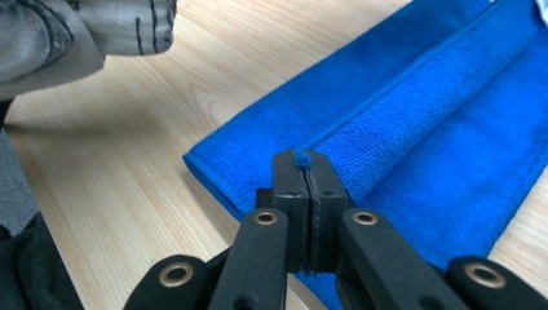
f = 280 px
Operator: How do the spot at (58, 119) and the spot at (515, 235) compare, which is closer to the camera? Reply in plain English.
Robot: Going with the spot at (515, 235).
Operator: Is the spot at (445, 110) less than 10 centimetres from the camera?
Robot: no
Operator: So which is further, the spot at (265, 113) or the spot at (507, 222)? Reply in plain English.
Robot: The spot at (265, 113) is further away.
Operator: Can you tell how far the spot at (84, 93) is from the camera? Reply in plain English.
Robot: The camera is 23.2 centimetres from the spot at (84, 93).
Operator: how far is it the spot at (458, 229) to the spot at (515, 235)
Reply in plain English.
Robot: About 3.6 centimetres apart.
